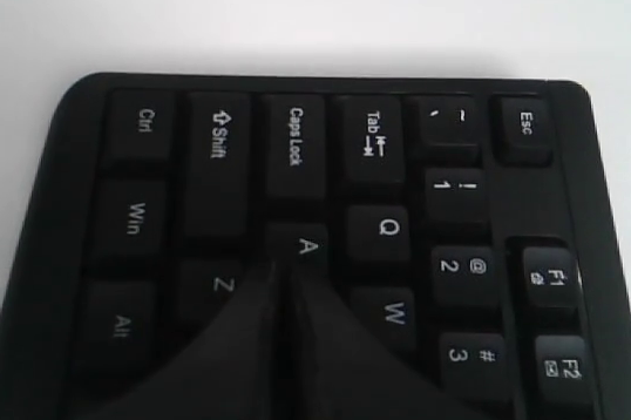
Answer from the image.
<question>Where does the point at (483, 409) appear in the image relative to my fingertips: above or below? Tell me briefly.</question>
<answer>The point at (483, 409) appears below the fingertips in the image.</answer>
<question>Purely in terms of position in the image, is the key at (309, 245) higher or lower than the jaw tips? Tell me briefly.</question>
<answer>In the image, the key at (309, 245) appears higher than the jaw tips.</answer>
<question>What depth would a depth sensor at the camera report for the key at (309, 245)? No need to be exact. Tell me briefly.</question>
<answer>From the lens, the key at (309, 245) is about 5 inches away.</answer>
